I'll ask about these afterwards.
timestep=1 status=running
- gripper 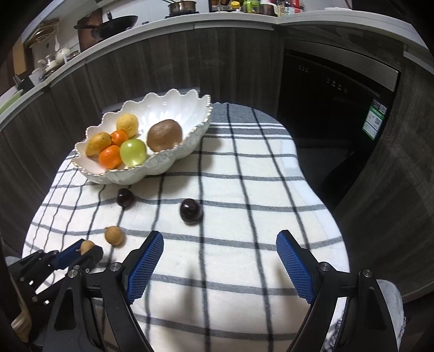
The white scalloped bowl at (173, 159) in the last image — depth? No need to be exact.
22 cm.
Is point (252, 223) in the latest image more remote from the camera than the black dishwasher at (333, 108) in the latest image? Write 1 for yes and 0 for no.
0
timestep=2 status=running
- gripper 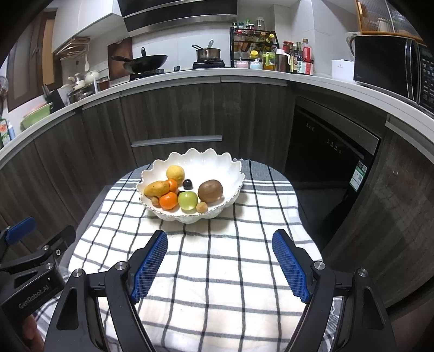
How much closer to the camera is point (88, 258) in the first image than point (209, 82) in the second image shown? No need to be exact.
61 cm.
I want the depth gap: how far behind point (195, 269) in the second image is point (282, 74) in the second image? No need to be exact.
38 cm.
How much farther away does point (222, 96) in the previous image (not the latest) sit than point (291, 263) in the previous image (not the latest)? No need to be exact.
66 cm.
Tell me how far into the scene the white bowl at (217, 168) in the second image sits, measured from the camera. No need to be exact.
51 cm.
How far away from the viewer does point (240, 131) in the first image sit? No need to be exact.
32 cm.
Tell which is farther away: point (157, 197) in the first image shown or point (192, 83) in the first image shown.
Point (192, 83) in the first image shown.
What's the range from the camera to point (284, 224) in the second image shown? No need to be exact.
37 cm.
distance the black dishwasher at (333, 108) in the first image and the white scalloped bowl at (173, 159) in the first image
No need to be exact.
45 cm.
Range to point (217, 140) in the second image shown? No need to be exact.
94 cm.
